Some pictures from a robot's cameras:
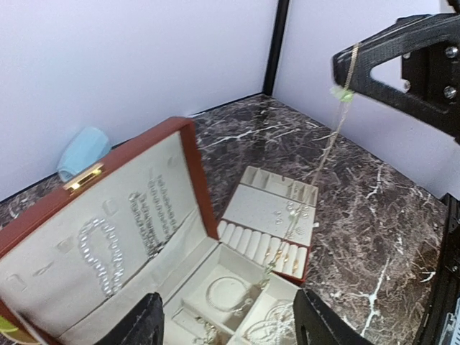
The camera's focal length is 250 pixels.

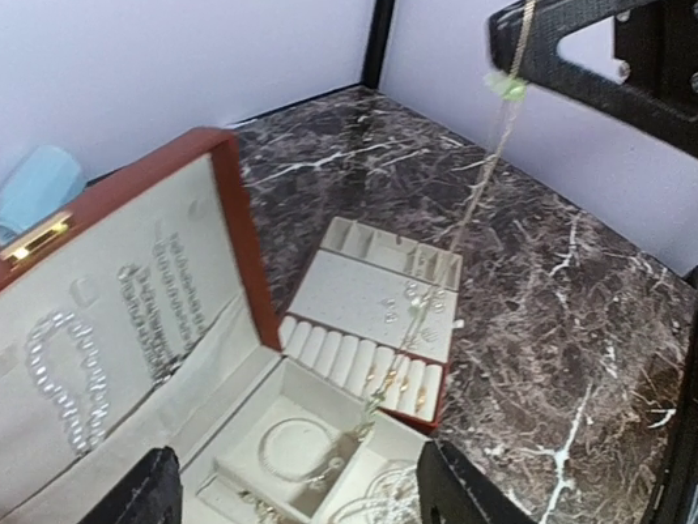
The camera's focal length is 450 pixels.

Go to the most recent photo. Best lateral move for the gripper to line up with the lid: left.
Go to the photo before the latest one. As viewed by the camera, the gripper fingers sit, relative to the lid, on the right.
